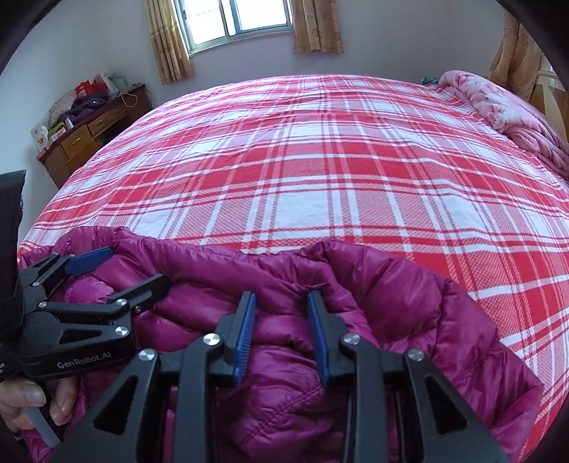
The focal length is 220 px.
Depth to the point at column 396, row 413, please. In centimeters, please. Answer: Maybe 5 cm.
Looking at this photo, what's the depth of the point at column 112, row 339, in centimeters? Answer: Depth: 8 cm.
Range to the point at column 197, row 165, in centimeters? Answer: That's 27 cm.
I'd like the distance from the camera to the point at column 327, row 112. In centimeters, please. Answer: Approximately 34 cm.
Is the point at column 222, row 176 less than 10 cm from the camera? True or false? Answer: False
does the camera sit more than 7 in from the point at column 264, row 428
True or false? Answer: False
